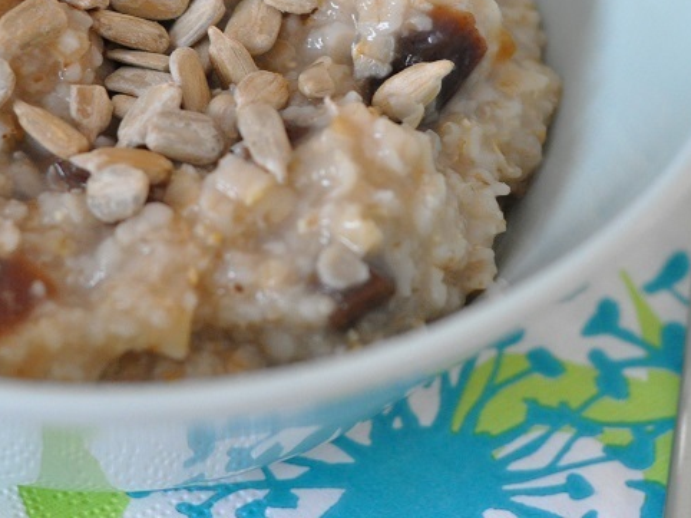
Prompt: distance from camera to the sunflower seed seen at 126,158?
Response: Approximately 22 cm

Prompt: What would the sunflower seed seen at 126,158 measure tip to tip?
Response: Approximately 1 cm

